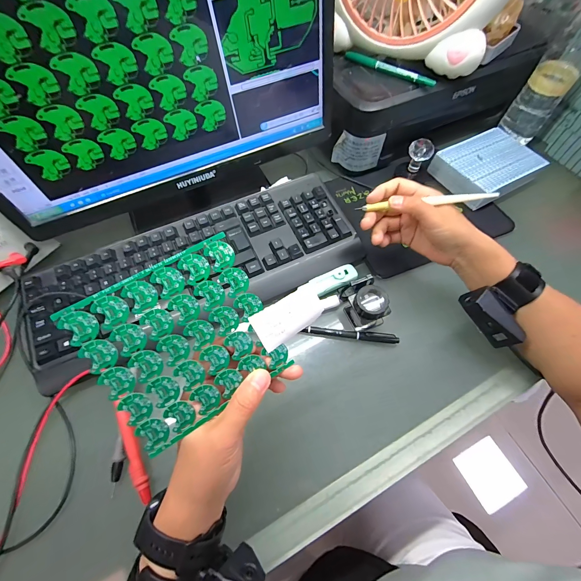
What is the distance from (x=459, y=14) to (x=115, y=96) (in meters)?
0.423

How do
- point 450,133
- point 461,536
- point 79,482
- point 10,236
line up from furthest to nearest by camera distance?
point 450,133, point 461,536, point 10,236, point 79,482

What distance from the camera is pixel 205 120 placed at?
0.353 meters

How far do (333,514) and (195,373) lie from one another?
0.677ft

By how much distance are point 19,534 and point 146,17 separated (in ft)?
1.644

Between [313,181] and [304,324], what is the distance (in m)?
0.289

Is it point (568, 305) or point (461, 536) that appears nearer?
point (568, 305)

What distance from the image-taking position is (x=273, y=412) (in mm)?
322

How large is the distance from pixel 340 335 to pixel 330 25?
374mm

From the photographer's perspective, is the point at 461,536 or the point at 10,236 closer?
the point at 10,236

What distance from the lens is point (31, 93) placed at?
0.888 feet

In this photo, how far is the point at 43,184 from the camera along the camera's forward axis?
32.7cm

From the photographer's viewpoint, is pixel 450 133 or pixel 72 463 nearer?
pixel 72 463

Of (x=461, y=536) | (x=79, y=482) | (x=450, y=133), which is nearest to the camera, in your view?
(x=79, y=482)

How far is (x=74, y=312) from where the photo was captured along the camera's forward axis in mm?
183

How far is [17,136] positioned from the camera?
28.8cm

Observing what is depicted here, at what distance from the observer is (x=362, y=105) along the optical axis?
39.9 centimetres

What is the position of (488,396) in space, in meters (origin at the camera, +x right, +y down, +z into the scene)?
(0.229, 0.124, 0.331)

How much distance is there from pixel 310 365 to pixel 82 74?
15.06 inches

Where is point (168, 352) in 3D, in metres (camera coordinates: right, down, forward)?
(-0.087, 0.044, 0.204)

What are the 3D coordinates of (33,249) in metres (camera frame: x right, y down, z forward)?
(-0.347, -0.055, 0.384)

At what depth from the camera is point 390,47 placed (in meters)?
0.412

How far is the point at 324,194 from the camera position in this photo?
436mm
